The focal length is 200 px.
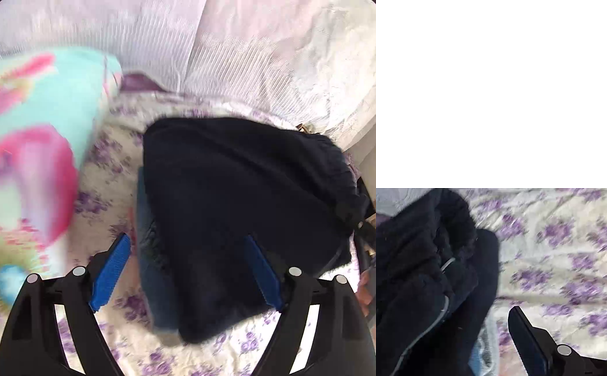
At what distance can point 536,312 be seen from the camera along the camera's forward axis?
0.30 metres

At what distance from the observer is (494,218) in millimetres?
322

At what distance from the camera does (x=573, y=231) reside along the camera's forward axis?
11.55 inches

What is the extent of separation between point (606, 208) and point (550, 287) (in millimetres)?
165

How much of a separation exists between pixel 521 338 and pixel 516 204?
0.865ft

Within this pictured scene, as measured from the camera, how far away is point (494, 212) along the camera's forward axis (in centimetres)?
32.2

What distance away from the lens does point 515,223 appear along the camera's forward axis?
31.3cm

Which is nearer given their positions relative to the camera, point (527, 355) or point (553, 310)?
point (527, 355)

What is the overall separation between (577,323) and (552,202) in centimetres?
18.8

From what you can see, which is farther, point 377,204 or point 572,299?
point 377,204

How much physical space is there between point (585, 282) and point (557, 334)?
8.9cm

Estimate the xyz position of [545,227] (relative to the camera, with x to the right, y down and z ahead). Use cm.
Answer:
(8.7, -8.2, 30.2)

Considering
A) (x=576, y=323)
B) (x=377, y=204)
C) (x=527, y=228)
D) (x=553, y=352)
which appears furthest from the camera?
(x=377, y=204)

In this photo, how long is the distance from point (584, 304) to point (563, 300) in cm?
3.4

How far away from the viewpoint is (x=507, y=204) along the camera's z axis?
0.32m

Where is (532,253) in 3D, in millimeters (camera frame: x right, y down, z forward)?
(64, -42, 309)

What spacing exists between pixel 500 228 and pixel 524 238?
4.2 cm

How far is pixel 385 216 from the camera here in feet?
1.34

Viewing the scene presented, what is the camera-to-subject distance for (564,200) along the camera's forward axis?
0.30 m

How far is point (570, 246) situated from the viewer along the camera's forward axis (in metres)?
0.29

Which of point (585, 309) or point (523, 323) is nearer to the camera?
point (523, 323)

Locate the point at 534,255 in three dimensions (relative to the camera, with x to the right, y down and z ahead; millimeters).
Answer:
(68, -39, 309)

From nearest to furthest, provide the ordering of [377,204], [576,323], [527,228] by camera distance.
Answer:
[576,323], [527,228], [377,204]
